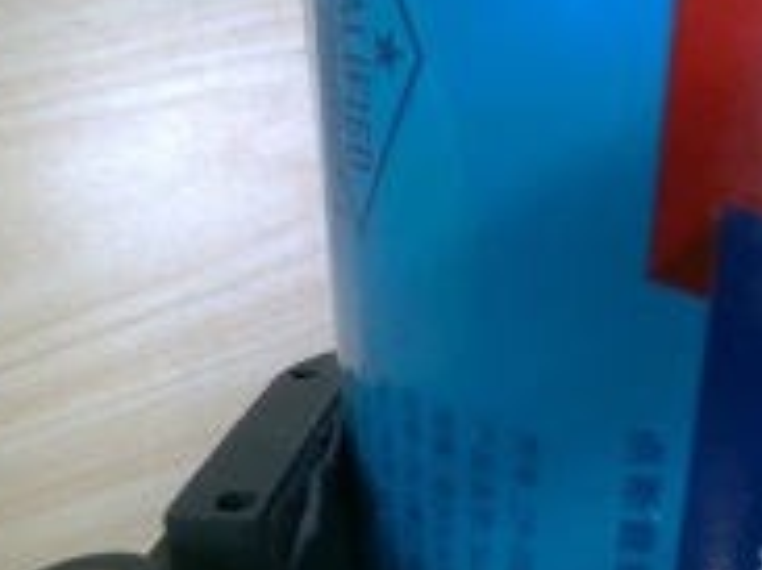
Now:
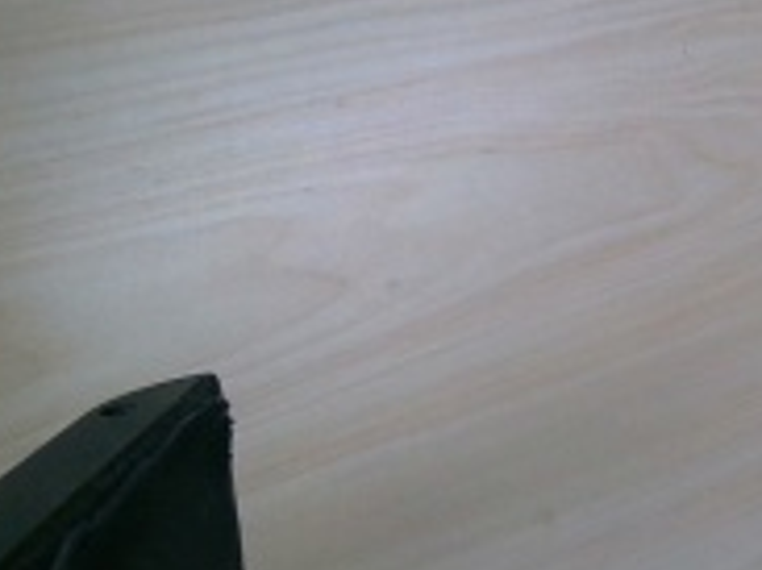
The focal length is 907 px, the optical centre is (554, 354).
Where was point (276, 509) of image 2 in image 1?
hidden
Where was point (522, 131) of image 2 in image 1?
out of view
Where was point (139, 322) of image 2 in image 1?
[89, 223]
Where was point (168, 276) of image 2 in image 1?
[125, 164]
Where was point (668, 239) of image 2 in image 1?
out of view
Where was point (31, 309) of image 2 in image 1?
out of view
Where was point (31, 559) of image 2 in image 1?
on the gripper
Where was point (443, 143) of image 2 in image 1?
out of view
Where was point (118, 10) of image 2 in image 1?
out of view
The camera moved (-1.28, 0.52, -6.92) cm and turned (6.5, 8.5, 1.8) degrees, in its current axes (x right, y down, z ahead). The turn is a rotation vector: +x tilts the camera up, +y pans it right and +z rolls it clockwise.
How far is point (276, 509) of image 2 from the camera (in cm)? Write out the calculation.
Same point in image 1: hidden, so can't triangulate
Depth: about 25.4 cm
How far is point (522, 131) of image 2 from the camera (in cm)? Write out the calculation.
Same point in image 1: out of view, so can't triangulate
Depth: about 28.2 cm
